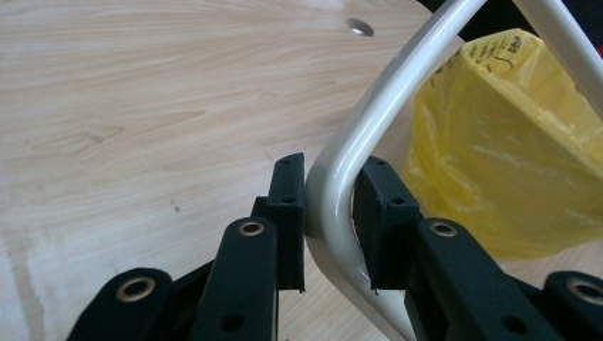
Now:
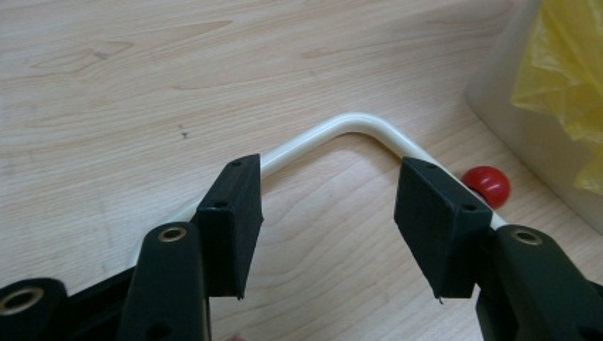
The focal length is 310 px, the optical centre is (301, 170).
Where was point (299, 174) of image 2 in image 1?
hidden
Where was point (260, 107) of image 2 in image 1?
[234, 185]
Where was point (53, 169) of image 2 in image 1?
[67, 242]
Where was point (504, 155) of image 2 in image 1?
hidden
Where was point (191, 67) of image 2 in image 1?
[176, 151]
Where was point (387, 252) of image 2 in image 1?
[328, 291]
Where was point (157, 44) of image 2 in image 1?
[145, 130]
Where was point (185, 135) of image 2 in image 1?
[177, 209]
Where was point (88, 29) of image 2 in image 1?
[82, 113]
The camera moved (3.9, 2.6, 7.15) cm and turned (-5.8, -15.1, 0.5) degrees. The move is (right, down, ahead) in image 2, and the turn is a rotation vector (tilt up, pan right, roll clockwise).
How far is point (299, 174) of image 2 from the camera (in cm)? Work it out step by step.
In image 1: hidden, so can't triangulate
Depth by eye ≈ 17.7 cm
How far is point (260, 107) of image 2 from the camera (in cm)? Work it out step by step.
In image 1: (234, 185)
Lens distortion: small
With the camera's turn undone = (234, 185) rotated by (5.8, 15.1, -0.5) degrees = (317, 154)
Shift in x = 317 − 260 = 57 px
Pixels from centre = 317 − 301 = 16 px
Depth = (focal length × move right − pixels from centre × move ahead) / shift = (310 × 3.9 − 16 × 7.15) / 57 = (1209 − 114.4) / 57 = 1094.6 / 57 = 19.2 cm
